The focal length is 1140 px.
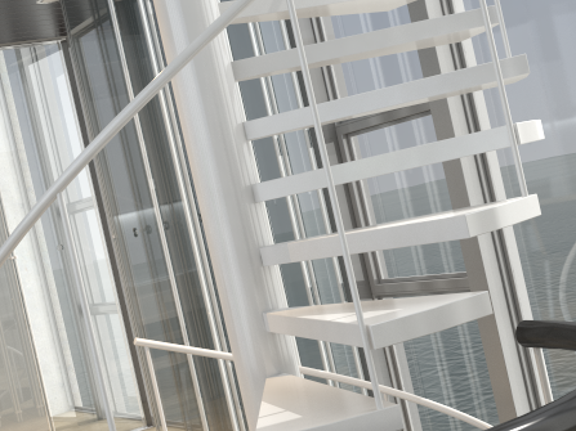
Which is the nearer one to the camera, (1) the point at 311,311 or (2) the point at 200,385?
(1) the point at 311,311

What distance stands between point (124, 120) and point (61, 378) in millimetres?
5016

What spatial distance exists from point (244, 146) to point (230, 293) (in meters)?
0.47

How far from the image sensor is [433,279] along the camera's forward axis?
5.01 metres

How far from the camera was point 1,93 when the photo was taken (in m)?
7.38

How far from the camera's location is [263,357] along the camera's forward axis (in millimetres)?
3570

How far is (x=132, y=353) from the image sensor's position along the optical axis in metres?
7.75

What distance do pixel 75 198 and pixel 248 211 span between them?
4.23 meters

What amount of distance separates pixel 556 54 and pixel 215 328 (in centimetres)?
187

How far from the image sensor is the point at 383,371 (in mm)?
5373

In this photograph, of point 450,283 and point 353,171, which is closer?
point 353,171

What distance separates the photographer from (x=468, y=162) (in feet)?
15.0

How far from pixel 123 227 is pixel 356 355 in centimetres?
125

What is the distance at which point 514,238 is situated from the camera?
4.55m

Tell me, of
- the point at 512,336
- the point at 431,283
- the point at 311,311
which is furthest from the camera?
the point at 431,283

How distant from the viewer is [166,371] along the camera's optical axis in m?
5.20

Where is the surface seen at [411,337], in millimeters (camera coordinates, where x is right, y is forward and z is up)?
(297, 2754, -294)

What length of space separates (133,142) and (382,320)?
8.08 ft

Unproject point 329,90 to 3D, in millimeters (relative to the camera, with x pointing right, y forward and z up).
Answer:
(192, 5360, 586)

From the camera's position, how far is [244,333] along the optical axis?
3576mm

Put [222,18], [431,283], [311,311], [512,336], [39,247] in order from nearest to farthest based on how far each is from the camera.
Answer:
[222,18], [311,311], [512,336], [431,283], [39,247]

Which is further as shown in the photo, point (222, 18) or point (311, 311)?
point (311, 311)

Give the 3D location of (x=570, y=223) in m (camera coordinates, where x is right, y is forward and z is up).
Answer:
(1.05, 4.28, -0.03)
